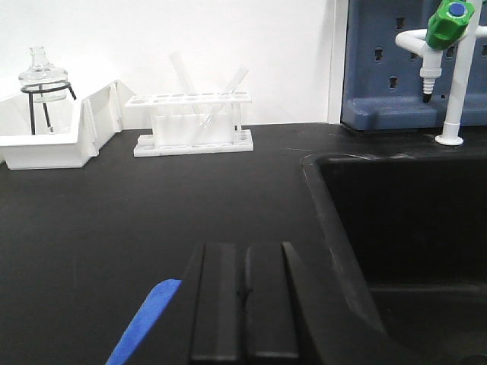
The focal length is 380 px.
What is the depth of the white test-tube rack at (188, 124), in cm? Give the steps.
Actual size ≈ 10.7 cm
Opposite edges: (188, 95), (190, 154)
Size in the image = √((190 - 188)² + (154 - 95)²) = 59 px
Distance = focal length × actual size / size in the image = 380 × 10.7 / 59 = 68.9 cm
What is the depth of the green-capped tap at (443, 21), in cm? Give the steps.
Actual size ≈ 3.8 cm
Opposite edges: (432, 16), (463, 31)
Size in the image = √((463 - 432)² + (31 - 16)²) = 34 px
Distance = focal length × actual size / size in the image = 380 × 3.8 / 34 = 42.5 cm
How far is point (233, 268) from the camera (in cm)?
9.7
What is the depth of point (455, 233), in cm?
68.2
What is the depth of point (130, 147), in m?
0.74
